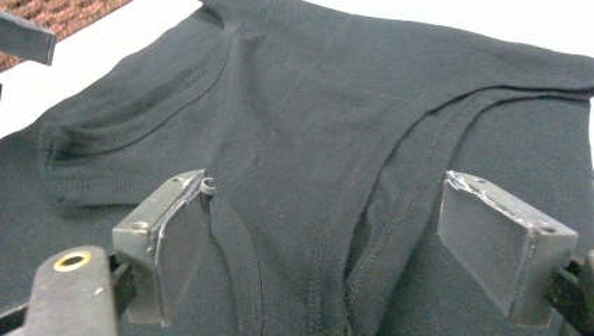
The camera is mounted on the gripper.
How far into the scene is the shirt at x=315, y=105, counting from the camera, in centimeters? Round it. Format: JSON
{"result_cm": 23}
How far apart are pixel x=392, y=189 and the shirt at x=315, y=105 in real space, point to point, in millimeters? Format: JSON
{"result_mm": 88}
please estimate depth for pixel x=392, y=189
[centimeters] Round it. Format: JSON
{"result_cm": 17}
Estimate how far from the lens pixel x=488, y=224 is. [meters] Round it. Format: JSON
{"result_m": 0.07}
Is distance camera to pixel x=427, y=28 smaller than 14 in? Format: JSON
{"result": true}
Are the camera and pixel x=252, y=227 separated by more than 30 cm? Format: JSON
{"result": false}
